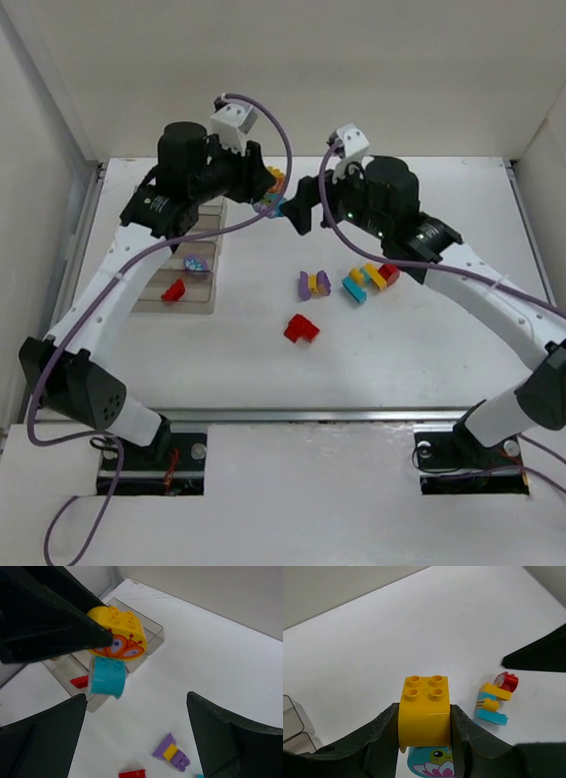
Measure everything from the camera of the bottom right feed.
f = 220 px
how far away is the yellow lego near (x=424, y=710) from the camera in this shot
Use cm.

It's 13.2 centimeters away.

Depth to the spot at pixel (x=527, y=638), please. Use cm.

Roughly 59.9 centimeters from the viewpoint.

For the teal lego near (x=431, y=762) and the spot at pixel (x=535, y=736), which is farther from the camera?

The spot at pixel (x=535, y=736) is deeper.

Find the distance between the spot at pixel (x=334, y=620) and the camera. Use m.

Approximately 0.537 meters.

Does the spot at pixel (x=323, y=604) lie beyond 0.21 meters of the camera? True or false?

true

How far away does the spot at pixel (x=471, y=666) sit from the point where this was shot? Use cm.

Depth: 53.9 centimeters.

